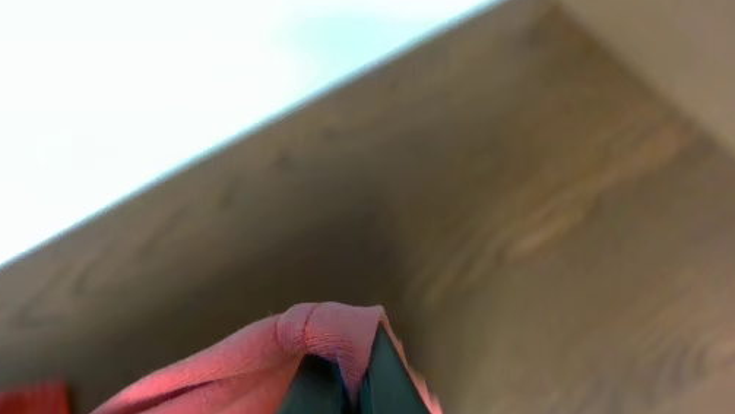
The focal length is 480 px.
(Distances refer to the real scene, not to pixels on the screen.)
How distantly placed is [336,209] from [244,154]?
0.176 meters

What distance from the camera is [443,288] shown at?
21.16 inches

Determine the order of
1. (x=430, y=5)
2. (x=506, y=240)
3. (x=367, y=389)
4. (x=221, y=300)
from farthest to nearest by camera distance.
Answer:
(x=430, y=5)
(x=221, y=300)
(x=506, y=240)
(x=367, y=389)

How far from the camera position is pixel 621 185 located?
54.3 cm

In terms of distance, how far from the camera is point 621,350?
0.475 m

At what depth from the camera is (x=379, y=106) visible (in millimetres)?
664

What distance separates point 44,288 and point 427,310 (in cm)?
54.3

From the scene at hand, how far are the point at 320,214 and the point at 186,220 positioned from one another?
7.82 inches

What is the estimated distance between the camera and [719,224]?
503 millimetres

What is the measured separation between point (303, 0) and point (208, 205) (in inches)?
11.95

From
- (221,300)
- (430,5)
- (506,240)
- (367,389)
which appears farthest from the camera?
(430,5)

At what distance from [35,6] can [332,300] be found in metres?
0.432

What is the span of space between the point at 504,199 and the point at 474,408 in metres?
0.232

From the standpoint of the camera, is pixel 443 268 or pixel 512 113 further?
pixel 512 113

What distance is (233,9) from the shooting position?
1.736 ft

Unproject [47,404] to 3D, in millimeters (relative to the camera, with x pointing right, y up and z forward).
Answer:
(-399, -246, 580)

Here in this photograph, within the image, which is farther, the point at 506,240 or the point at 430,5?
the point at 430,5

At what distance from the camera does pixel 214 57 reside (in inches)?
22.25

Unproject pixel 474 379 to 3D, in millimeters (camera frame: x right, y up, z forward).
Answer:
(108, -175, 493)

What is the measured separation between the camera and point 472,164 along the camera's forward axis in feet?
1.951

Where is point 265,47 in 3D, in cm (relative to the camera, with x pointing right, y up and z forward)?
(-13.0, 20.2, 58.8)

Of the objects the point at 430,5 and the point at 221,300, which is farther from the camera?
the point at 430,5

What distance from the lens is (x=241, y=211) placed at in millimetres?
641
